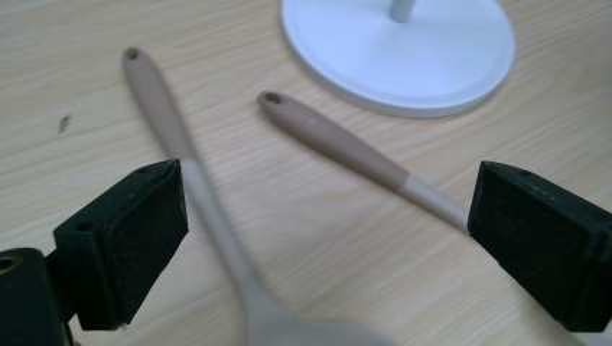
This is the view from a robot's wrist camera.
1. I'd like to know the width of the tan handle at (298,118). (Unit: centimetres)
2.1 cm
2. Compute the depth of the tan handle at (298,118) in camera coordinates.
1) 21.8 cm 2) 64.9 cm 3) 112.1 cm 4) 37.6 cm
1) 21.8 cm
